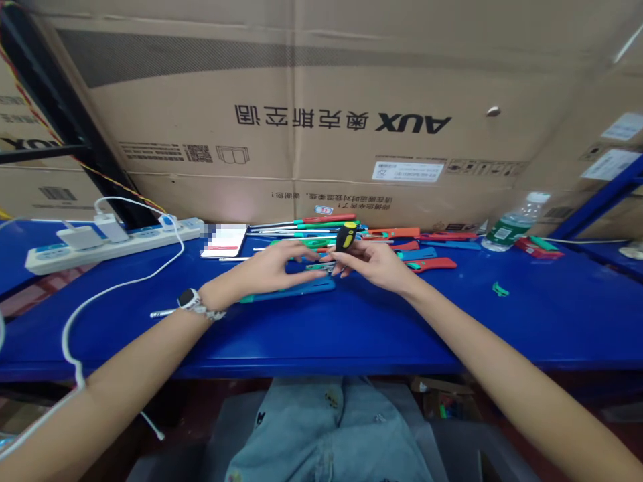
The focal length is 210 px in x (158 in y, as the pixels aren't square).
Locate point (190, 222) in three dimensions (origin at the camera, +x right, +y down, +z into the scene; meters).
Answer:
(-0.310, -0.056, 0.511)

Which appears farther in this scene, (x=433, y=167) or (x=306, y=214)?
(x=306, y=214)

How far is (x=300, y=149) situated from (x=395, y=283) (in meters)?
0.371

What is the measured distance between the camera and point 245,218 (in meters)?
0.544

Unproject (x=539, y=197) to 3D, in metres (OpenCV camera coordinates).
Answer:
(0.449, -0.119, 0.441)

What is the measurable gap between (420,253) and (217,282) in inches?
15.64

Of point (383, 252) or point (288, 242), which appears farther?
point (288, 242)

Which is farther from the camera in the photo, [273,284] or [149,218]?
[149,218]

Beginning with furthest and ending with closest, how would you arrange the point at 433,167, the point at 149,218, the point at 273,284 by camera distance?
the point at 149,218 > the point at 433,167 > the point at 273,284

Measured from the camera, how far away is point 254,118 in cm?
38.2

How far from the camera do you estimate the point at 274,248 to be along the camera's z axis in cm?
31.3

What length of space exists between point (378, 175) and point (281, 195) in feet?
0.743

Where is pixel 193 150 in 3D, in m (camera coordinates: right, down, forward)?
(-0.249, -0.234, 0.421)

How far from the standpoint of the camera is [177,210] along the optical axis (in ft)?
1.739

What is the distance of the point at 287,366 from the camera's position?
0.402 meters

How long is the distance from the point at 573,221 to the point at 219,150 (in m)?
0.924

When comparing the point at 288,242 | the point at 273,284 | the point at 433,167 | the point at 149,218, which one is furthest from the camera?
the point at 149,218

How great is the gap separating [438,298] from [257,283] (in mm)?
229

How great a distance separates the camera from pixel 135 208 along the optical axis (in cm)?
50.8

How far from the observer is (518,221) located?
0.487 m

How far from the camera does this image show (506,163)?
0.449m

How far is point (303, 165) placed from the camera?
1.477ft

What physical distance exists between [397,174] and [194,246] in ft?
1.659
